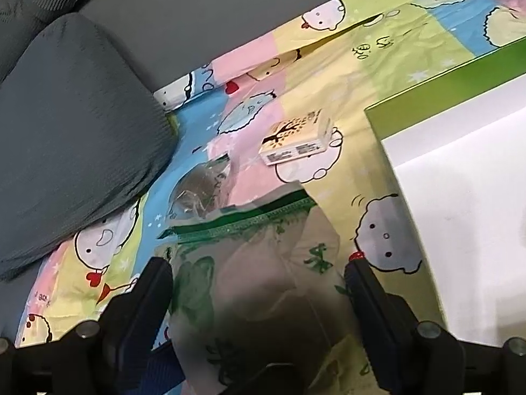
Question: If this photo were flipped left to right, which half would the part of the green-rimmed white box at pixel (474, 162) appear in, left or right?
Answer: left

Question: Tapping the green-rimmed white box at pixel (474, 162) on its right edge sends it which way, toward the centre or away from the centre of the image?
Answer: toward the centre

